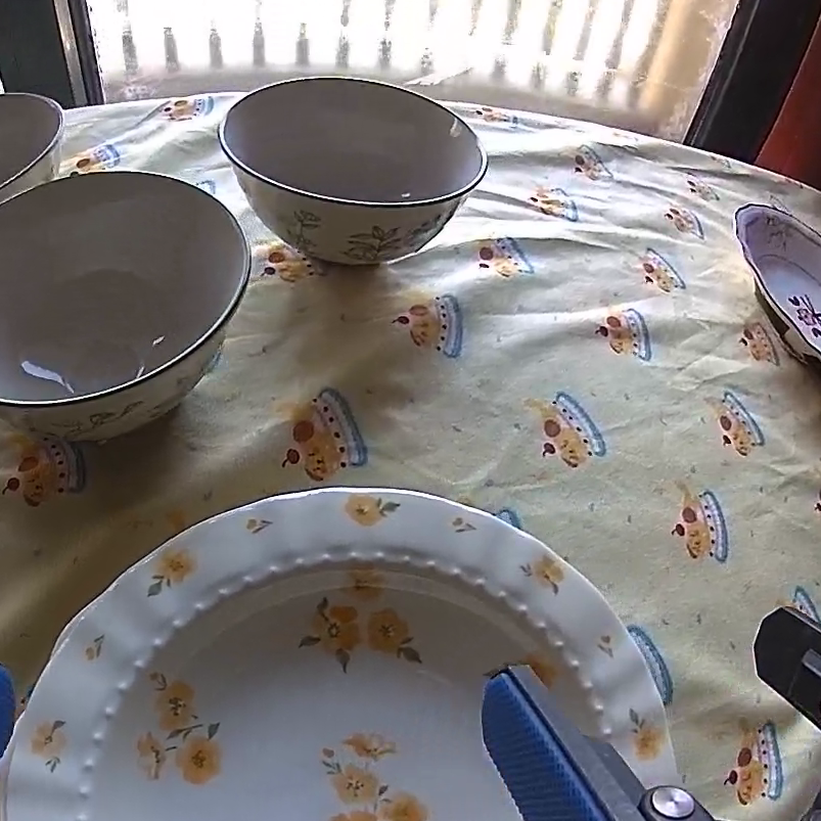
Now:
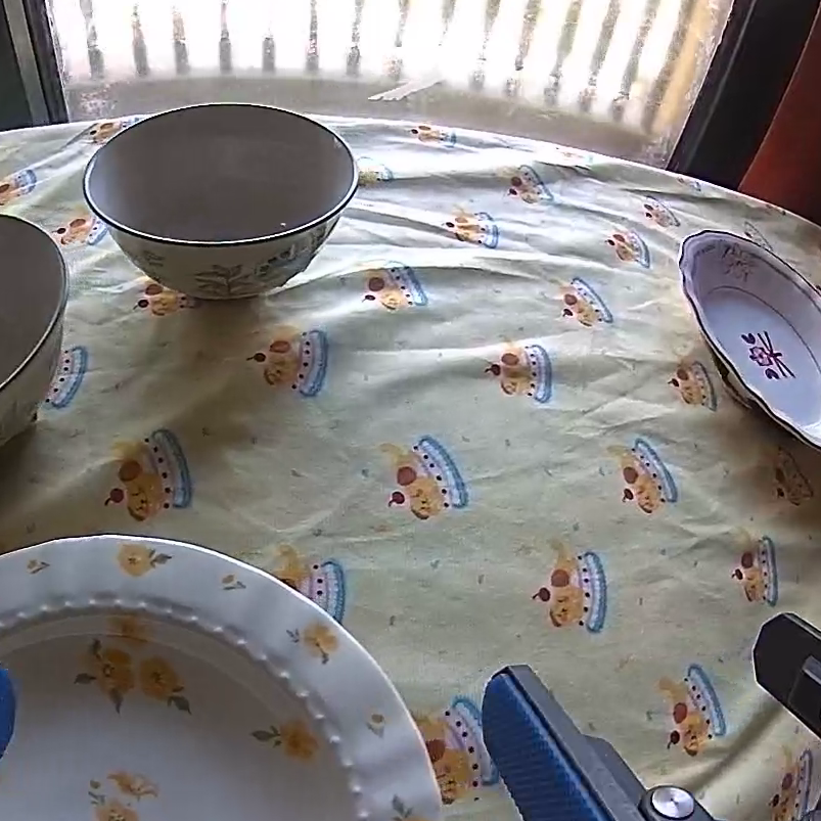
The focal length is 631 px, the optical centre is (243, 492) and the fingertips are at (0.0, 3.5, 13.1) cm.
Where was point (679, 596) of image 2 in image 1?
[779, 528]
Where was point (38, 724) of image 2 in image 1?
[259, 697]
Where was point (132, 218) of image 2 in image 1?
[289, 178]
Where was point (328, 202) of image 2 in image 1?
[466, 170]
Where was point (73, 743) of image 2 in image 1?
[300, 712]
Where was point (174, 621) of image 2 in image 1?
[411, 568]
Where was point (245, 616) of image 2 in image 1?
[480, 555]
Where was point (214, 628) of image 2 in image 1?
[451, 571]
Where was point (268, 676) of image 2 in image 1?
[506, 612]
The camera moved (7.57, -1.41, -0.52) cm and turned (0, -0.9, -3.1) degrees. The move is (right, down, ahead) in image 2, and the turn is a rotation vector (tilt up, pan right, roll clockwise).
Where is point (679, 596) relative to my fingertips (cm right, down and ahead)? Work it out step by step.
In image 1: (779, 528)
Lens distortion: too large to triangulate
Depth ≈ 23.3 cm
Right of the camera ≈ 19.8 cm
Down from the camera ≈ 4.7 cm
Offset = (right, down, depth) − fingertips = (19.8, 4.7, 23.3) − (0.0, 3.5, 13.1) = (19.8, 1.2, 10.2) cm
If I closed now, would that point be between the fingertips? no
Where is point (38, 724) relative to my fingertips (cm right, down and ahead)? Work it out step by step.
In image 1: (259, 697)
Lens distortion: too large to triangulate
Depth ≈ 19.7 cm
Right of the camera ≈ -7.0 cm
Down from the camera ≈ 7.9 cm
Offset = (right, down, depth) − fingertips = (-7.0, 7.9, 19.7) − (0.0, 3.5, 13.1) = (-7.0, 4.4, 6.6) cm
If I closed now, would that point be between the fingertips? no
